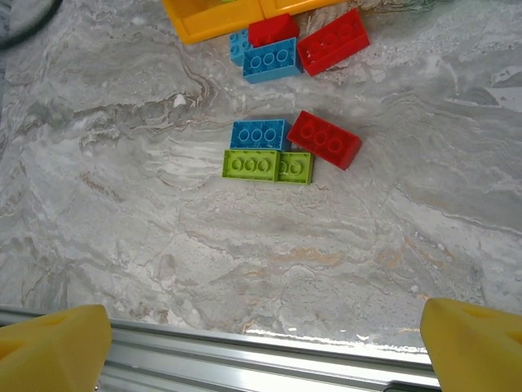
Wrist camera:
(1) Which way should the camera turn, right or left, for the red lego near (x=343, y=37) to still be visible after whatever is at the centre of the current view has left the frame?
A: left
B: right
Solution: B
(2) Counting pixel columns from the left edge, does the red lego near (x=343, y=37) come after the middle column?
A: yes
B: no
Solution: A
